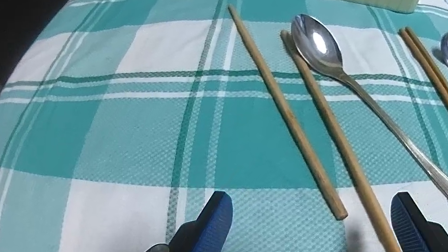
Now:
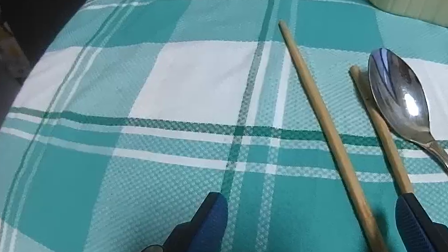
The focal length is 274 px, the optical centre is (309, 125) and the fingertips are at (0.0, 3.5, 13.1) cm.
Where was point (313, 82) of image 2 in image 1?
[253, 42]
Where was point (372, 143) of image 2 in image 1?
[296, 76]
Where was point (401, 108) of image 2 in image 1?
[316, 51]
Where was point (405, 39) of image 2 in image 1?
[327, 12]
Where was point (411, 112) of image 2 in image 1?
[323, 53]
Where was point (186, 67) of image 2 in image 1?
[158, 39]
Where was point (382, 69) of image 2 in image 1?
[300, 27]
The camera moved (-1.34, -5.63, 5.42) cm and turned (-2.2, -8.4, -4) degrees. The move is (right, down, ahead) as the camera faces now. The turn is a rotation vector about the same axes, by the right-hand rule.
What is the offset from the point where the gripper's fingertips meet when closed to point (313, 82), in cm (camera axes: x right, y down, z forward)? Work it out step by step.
Same point in image 1: (253, 42)
Lens distortion: too large to triangulate
Estimated depth ≈ 17.5 cm
Right of the camera = (x - centre x) · depth / focal length = (313 - 309) · 17.5 / 274 = 0.3 cm
Down from the camera = (y - centre y) · depth / focal length = (82 - 125) · 17.5 / 274 = -2.7 cm
From the fingertips = (right, down, depth) - fingertips = (0.3, -2.7, 17.5) - (0.0, 3.5, 13.1) = (0.3, -6.2, 4.4) cm
Between the fingers? no
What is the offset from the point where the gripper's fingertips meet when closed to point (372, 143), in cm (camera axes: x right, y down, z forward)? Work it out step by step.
Same point in image 1: (296, 76)
Lens distortion: small
Corrected for the turn = (296, 76) rotated by (2.2, 8.4, 4) degrees = (340, 65)
Parallax in y = 65 - 143 = -78 px
Pixels from centre = 65 - 125 = -60 px
Depth = (focal length · move down - pixels from centre · move ahead) / parallax = (274 · (-5.63) - (-60) · 5.42) / (-78) = (-1542.62 - (-325.2)) / (-78) = -1217.42 / (-78) = 15.6 cm
Right of the camera = (x - centre x) · depth / focal length = (372 - 309) · 15.6 / 274 = 3.6 cm
Down from the camera = (y - centre y) · depth / focal length = (143 - 125) · 15.6 / 274 = 1.0 cm
From the fingertips = (right, down, depth) - fingertips = (3.6, 1.0, 15.6) - (0.0, 3.5, 13.1) = (3.6, -2.5, 2.5) cm
Between the fingers? no
